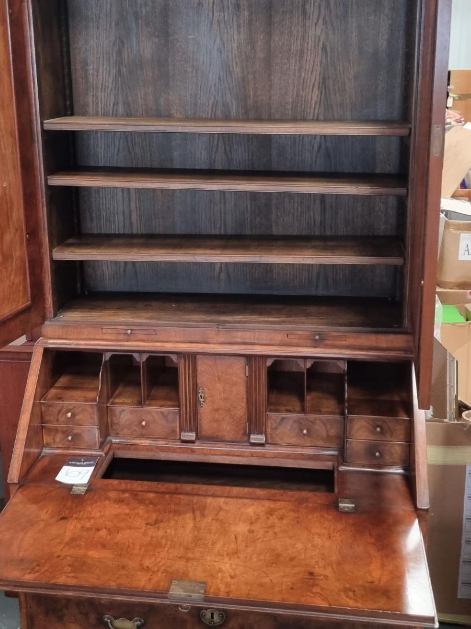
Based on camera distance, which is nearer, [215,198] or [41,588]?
[41,588]

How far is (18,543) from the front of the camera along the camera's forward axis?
5.25 feet

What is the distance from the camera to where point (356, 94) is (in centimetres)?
200

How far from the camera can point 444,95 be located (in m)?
1.54

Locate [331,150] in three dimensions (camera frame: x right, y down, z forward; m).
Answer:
(0.25, -0.43, 2.06)

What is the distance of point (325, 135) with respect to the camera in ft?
6.43

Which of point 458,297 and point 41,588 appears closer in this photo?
point 41,588

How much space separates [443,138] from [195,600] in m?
0.99

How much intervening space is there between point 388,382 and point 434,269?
1.54ft

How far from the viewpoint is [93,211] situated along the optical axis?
2179mm

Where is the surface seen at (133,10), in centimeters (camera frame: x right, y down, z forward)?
(-27, -80, 202)

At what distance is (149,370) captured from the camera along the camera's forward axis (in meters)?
2.11

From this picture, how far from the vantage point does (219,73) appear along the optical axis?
80.4 inches

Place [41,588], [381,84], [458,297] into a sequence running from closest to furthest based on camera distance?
[41,588] < [381,84] < [458,297]

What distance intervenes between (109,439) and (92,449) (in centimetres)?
5

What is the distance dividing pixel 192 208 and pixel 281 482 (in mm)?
771

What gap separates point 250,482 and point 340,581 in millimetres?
620

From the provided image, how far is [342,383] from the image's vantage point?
6.90 ft

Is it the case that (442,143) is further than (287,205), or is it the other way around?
(287,205)

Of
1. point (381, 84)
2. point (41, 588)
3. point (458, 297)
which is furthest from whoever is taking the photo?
point (458, 297)

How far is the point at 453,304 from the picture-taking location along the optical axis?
2480 mm

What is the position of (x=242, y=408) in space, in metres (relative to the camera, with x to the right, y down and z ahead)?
(0.02, 0.23, 1.96)

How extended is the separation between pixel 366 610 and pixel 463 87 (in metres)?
3.96
